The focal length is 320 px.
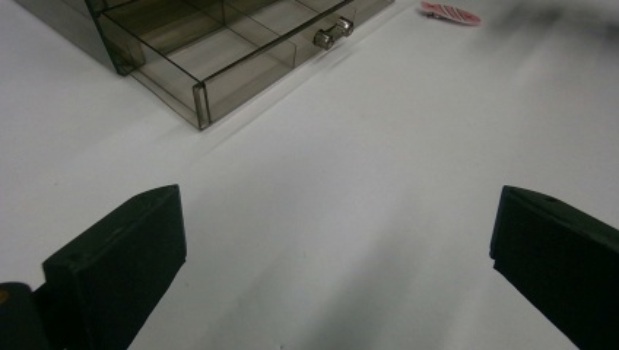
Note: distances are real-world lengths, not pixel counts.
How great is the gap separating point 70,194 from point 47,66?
0.103 m

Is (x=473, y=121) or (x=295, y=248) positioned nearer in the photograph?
(x=295, y=248)

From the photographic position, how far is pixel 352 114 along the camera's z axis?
19.6 centimetres

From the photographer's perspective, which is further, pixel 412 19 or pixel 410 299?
pixel 412 19

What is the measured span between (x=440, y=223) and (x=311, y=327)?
0.264 feet

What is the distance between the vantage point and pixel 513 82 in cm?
23.7

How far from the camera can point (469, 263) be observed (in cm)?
14.5

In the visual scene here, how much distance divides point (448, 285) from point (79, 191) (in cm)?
17.4

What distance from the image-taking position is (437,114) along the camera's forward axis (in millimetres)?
205

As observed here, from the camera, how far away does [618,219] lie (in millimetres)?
170

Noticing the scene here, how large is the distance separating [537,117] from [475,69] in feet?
0.189

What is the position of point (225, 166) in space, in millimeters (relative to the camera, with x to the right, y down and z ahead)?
(-43, -4, 163)

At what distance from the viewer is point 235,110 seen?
0.189 meters

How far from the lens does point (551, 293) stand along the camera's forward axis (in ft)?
0.231

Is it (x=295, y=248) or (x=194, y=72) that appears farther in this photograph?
(x=194, y=72)

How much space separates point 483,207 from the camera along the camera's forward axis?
0.165 metres

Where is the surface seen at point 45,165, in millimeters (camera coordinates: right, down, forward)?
(-128, -4, 153)

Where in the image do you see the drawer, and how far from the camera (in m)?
(219, 59), 0.214 m
